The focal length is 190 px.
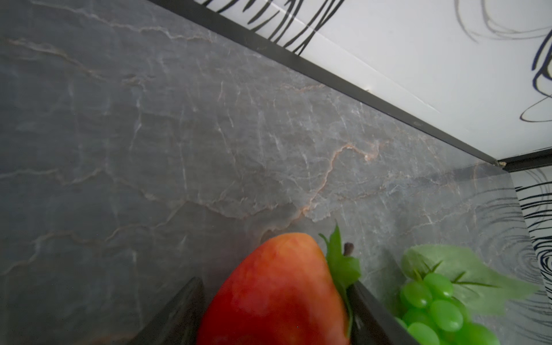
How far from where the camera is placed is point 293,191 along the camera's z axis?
143 millimetres

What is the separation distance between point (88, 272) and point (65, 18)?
11.9cm

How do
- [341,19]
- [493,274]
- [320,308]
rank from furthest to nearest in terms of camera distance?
[341,19], [493,274], [320,308]

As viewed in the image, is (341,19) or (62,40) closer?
(62,40)

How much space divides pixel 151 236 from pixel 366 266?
0.159 metres

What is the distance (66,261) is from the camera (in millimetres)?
80

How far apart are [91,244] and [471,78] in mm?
394

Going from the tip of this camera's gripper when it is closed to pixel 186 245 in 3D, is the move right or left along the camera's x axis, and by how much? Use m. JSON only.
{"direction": "left", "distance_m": 0.046}

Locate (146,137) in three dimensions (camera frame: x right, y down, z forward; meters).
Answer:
(-0.069, -0.019, 0.104)

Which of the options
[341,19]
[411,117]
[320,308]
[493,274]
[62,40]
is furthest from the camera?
[411,117]

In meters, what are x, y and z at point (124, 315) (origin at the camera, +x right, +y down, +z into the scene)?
(-0.066, 0.058, 0.085)

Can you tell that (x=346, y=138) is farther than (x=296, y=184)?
Yes

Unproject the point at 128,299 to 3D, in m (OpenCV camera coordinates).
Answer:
(-0.066, 0.052, 0.087)

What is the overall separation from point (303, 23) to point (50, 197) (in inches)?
8.53

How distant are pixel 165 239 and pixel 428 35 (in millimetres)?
285

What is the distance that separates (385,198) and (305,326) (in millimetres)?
165

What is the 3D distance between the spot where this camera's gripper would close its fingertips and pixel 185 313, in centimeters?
3.9

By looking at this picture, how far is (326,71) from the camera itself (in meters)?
0.223

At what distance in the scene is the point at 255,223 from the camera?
123 millimetres

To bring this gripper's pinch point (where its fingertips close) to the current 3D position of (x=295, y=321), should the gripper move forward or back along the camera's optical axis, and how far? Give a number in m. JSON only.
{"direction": "back", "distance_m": 0.026}

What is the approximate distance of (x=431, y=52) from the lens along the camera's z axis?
212 mm

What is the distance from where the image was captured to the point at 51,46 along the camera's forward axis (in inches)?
3.68

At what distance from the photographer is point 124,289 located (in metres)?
0.087

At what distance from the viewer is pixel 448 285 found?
0.491 ft

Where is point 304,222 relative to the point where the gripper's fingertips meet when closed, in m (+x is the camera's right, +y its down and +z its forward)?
(0.023, -0.019, 0.047)

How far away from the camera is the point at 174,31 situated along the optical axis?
0.126 metres

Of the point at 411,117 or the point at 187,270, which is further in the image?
the point at 411,117
